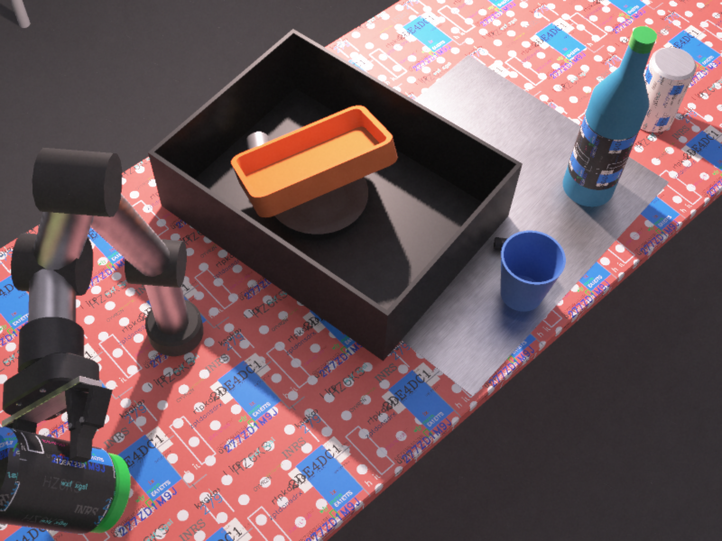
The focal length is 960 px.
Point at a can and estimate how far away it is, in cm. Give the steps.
Position in the image: (667, 87)
Endpoints: (644, 129), (680, 49)
Apparent size = √((680 − 644)² + (129 − 49)²) = 88 px
Actual size ≈ 12.9 cm
Distance from the camera = focal length × actual size ÷ apparent size = 960 × 12.9 ÷ 88 = 140.7 cm
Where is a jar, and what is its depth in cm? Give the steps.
Position in the image: (59, 485)
Endpoints: (55, 531), (67, 441)
Apparent size = √((67 − 55)² + (531 − 441)²) = 91 px
Actual size ≈ 7.2 cm
Distance from the camera = focal length × actual size ÷ apparent size = 960 × 7.2 ÷ 91 = 76.0 cm
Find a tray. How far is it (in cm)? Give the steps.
Position in the image: (312, 157)
Endpoints: (244, 190), (386, 129)
Apparent size = √((386 − 244)² + (190 − 129)²) = 155 px
Actual size ≈ 20.7 cm
Distance from the camera = focal length × actual size ÷ apparent size = 960 × 20.7 ÷ 155 = 128.2 cm
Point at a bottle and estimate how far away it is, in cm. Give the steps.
Position in the image: (610, 125)
Endpoints: (588, 107), (641, 124)
Apparent size = √((641 − 588)² + (124 − 107)²) = 56 px
Actual size ≈ 7.2 cm
Distance from the camera = focal length × actual size ÷ apparent size = 960 × 7.2 ÷ 56 = 123.4 cm
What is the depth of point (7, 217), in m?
2.165
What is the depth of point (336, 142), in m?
1.355
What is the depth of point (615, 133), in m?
1.259
